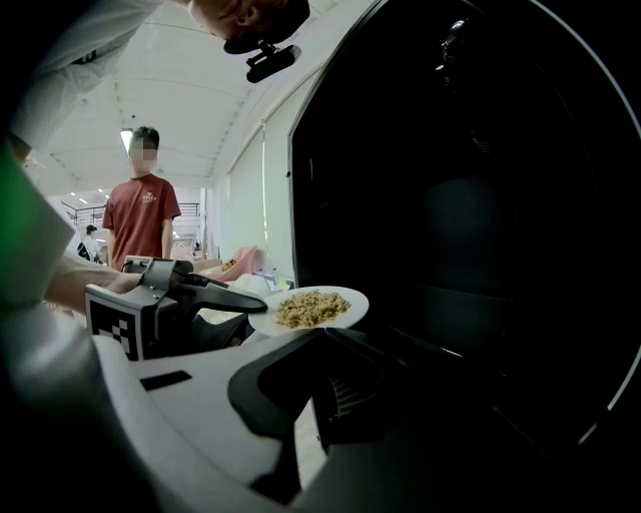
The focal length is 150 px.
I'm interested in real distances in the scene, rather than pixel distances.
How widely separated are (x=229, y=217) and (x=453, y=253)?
3268 mm

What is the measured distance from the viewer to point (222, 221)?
288.4cm

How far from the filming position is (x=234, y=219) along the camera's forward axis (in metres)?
2.46

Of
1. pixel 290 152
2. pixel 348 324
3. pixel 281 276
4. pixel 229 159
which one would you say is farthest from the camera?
pixel 229 159

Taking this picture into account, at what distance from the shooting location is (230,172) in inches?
104.59

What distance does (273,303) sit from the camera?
201mm

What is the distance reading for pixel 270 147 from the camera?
1.53 meters

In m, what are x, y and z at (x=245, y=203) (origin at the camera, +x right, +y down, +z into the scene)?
(-1.164, -0.766, 2.075)

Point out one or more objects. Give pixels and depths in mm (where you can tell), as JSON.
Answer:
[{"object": "dark door", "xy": [451, 250], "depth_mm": 309}, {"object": "red shirt", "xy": [140, 216]}, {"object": "plate", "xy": [310, 309], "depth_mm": 174}]

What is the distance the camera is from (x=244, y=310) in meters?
0.16

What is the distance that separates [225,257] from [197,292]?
136.10 inches

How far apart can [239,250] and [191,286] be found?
2.08 metres

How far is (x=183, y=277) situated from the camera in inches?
5.65

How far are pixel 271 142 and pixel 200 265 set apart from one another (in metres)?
2.41

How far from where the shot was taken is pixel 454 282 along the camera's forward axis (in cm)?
30.5

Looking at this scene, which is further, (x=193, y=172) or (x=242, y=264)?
(x=193, y=172)

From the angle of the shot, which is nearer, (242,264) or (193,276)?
(193,276)

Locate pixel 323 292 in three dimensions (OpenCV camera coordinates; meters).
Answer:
(0.000, 0.054, 0.214)
